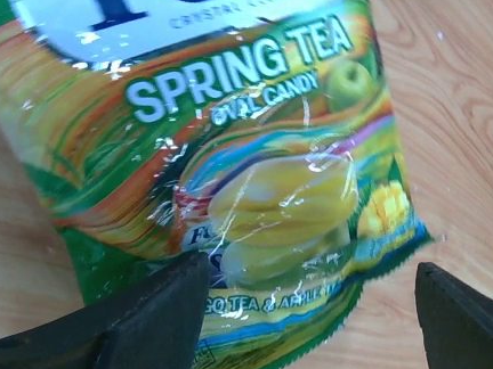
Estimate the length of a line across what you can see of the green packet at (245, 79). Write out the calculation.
Physical size: about 11.1 cm
Endpoints: (37, 191), (369, 13)
Apparent size = sqrt((369 - 37)^2 + (191 - 13)^2) = 377 px
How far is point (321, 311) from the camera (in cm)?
15.5
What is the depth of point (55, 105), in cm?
10.5
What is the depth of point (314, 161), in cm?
13.8
